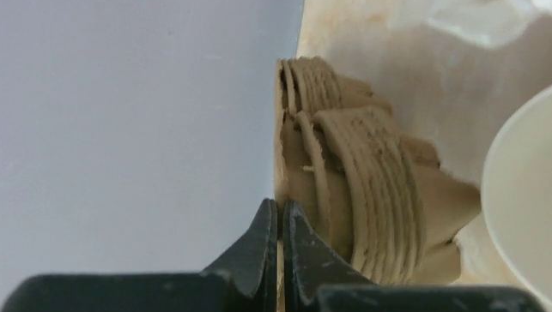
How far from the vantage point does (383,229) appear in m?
0.158

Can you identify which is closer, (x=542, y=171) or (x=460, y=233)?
(x=542, y=171)

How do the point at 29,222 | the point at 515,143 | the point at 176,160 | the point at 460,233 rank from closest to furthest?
1. the point at 515,143
2. the point at 460,233
3. the point at 29,222
4. the point at 176,160

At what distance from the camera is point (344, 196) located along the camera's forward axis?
0.519 feet

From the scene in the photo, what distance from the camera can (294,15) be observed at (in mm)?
417

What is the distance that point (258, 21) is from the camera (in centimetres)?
42.4

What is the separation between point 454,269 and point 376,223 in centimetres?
7.5

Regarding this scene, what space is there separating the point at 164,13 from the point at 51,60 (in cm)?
11.1

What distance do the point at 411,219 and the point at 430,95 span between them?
0.501 ft

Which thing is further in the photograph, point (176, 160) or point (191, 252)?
point (191, 252)

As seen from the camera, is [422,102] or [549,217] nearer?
[549,217]

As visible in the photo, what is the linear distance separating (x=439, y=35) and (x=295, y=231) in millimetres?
233

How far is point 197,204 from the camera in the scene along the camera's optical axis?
17.97 inches

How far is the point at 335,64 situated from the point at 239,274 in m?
0.310

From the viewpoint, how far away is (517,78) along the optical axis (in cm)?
23.4

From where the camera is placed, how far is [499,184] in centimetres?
14.7

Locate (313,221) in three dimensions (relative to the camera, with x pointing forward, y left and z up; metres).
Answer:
(0.148, -0.015, -0.026)

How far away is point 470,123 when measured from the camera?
260 millimetres

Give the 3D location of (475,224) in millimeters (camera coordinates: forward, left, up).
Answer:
(262, -143, -49)

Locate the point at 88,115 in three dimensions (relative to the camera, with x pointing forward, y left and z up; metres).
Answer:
(0.353, 0.177, 0.039)

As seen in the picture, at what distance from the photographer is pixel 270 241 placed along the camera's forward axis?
99 millimetres

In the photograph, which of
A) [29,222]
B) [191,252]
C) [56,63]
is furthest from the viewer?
[191,252]
